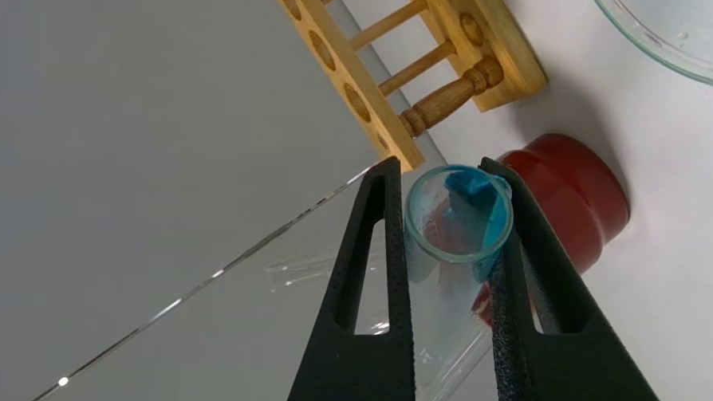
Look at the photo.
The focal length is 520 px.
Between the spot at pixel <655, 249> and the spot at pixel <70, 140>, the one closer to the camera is the spot at pixel <655, 249>.
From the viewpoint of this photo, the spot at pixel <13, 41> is 16 inches away.
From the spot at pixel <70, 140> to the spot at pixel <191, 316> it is 7 inches.
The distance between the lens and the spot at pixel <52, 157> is 16 inches.
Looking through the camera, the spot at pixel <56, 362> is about 17 inches away.
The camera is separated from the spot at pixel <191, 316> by 17 inches.
